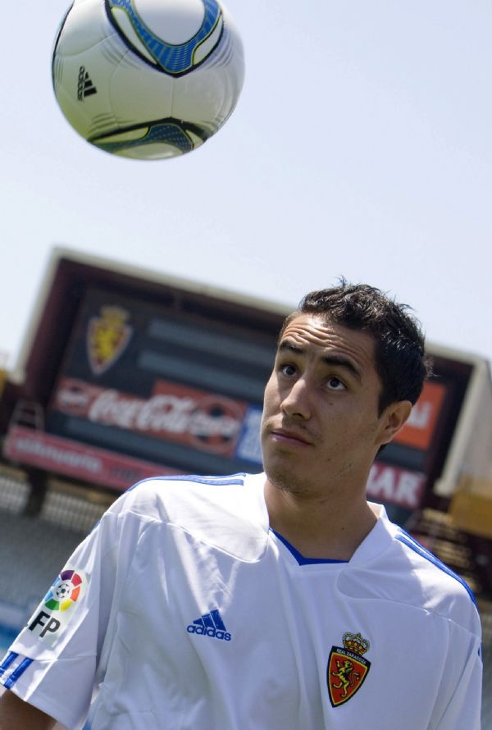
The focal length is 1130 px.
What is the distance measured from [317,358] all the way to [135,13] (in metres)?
2.04

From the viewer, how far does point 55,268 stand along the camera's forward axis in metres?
24.2

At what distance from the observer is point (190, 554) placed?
2.87 meters

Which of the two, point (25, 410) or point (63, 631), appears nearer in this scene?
point (63, 631)

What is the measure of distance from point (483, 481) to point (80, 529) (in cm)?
1125

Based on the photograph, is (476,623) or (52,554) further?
(52,554)

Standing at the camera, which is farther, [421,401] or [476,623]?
[421,401]

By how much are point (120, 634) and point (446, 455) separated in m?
20.9

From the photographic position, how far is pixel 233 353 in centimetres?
2358

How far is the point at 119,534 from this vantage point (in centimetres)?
285

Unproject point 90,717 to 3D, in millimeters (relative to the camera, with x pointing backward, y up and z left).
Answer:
(-2754, -862, 380)

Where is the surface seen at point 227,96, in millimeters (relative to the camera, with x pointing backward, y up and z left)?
(-4520, 1078, 74)

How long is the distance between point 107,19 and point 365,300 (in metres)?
1.91

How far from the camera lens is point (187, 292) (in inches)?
931

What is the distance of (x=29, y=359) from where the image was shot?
947 inches

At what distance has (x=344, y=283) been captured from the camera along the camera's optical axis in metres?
3.19

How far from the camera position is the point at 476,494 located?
72.0ft

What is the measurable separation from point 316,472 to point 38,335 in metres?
22.1

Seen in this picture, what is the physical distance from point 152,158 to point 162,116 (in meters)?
0.26

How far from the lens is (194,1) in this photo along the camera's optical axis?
438 cm

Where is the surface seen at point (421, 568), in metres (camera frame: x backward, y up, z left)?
(-2.99, -0.54, -0.46)
